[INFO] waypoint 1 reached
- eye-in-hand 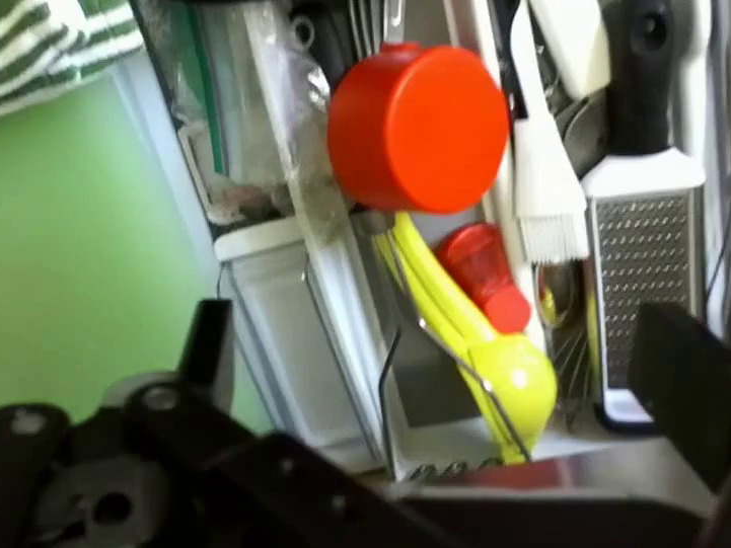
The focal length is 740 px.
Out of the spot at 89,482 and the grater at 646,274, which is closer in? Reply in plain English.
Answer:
Between the spot at 89,482 and the grater at 646,274, the one closer to the camera is the spot at 89,482.
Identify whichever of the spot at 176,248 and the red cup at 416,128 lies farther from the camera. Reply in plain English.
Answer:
Seen from the camera, of the spot at 176,248 and the red cup at 416,128 the further one is the spot at 176,248.
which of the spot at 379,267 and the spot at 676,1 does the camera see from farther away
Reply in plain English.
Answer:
Measured from the camera, the farther of the spot at 379,267 and the spot at 676,1 is the spot at 379,267.
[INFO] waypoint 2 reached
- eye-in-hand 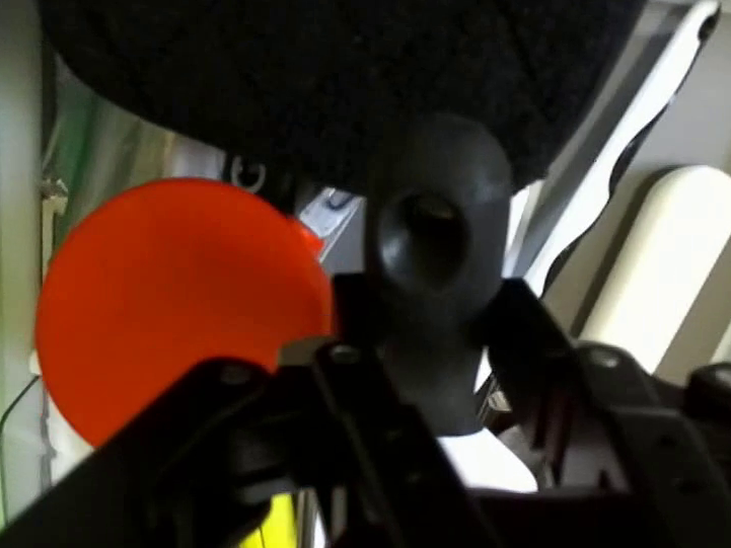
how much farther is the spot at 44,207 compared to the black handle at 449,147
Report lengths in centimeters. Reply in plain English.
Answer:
How much farther the spot at 44,207 is than the black handle at 449,147 from the camera: 14.0 centimetres.
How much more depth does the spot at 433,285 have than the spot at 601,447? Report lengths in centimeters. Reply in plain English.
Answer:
Relative to the spot at 601,447, the spot at 433,285 is further back by 5.1 centimetres.
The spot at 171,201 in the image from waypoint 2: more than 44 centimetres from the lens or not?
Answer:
no
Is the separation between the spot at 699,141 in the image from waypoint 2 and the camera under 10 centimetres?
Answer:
no
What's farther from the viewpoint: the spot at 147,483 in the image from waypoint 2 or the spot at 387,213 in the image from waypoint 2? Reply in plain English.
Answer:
When the spot at 147,483 in the image from waypoint 2 and the spot at 387,213 in the image from waypoint 2 are compared by camera distance, the farther is the spot at 387,213 in the image from waypoint 2.
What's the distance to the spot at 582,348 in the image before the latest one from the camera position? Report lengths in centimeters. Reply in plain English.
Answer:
Along the camera's viewing axis, the spot at 582,348 in the image before the latest one is 50.1 centimetres out.
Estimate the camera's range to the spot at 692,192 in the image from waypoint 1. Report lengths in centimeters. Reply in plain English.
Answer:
Measured from the camera, the spot at 692,192 in the image from waypoint 1 is 44.5 centimetres away.
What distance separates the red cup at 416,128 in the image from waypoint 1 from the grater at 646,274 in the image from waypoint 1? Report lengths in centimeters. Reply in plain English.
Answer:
A string stretched from the red cup at 416,128 in the image from waypoint 1 to the grater at 646,274 in the image from waypoint 1 would measure 19.5 centimetres.
